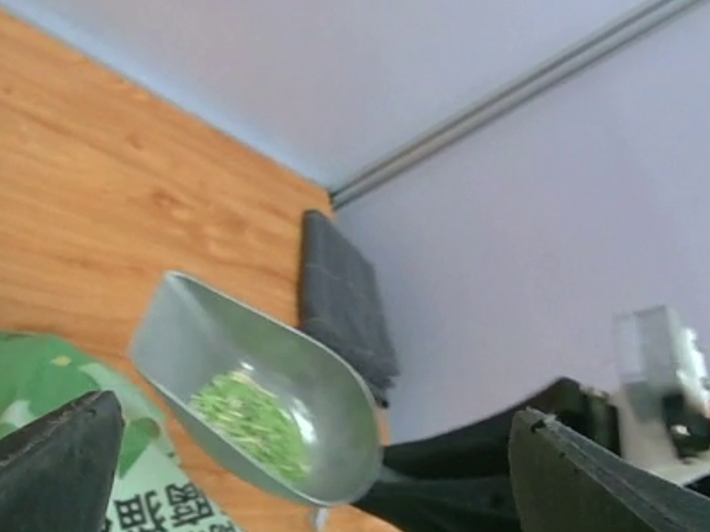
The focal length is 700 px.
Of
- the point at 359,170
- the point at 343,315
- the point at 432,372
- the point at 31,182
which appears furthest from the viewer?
the point at 359,170

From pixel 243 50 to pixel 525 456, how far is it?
78.1cm

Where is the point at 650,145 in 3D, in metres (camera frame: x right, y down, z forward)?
(0.374, -0.151, 0.920)

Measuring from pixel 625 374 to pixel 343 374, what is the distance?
13.9cm

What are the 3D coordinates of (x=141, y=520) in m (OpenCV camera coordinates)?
(-0.127, 0.151, 0.395)

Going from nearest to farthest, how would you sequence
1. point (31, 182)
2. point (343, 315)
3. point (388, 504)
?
point (388, 504) < point (31, 182) < point (343, 315)

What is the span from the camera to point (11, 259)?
0.56m

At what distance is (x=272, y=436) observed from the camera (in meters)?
0.34

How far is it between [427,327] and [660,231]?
1.096 ft

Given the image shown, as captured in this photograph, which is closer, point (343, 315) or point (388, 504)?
point (388, 504)

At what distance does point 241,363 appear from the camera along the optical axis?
0.34 metres

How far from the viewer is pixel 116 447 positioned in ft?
0.48

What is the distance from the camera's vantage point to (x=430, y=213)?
1076mm

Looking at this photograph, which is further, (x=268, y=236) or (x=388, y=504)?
(x=268, y=236)

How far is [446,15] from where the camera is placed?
88.1 cm

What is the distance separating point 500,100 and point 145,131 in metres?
0.51

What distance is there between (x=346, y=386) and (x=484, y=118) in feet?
2.52

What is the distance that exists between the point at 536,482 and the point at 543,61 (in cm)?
95.2

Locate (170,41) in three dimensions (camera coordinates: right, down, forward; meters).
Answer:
(-0.210, -0.252, 0.803)

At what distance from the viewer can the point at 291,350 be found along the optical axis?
34.8 cm

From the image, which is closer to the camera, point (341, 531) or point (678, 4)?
point (341, 531)

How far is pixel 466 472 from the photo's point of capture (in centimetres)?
34.2

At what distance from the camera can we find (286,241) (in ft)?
3.10
